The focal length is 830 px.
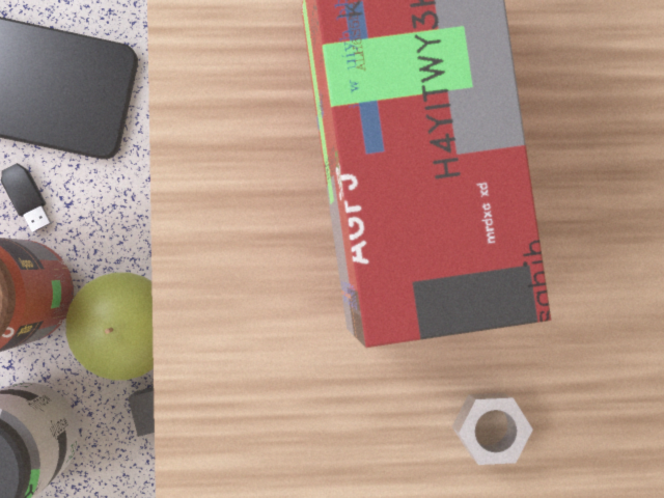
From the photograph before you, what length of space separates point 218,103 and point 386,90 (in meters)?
0.099

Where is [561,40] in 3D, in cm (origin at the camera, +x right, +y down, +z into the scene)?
(9.6, -8.7, 34.7)

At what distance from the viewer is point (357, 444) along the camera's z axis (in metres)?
0.339

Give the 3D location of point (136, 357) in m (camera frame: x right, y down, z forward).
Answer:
(-0.108, 0.060, 0.455)

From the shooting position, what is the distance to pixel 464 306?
26.3 centimetres

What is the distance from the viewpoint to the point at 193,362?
33.6cm

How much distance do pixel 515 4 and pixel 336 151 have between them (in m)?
0.130

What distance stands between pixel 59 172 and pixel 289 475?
0.868 feet

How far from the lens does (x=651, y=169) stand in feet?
1.143

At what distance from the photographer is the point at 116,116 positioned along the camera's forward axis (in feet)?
1.641

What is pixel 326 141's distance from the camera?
305mm

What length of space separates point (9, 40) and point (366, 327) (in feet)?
1.139

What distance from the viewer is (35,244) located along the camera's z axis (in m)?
0.480

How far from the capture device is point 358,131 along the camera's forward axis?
0.858ft

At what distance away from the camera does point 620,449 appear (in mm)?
346

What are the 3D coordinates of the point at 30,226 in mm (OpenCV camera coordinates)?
(-182, -13, 498)
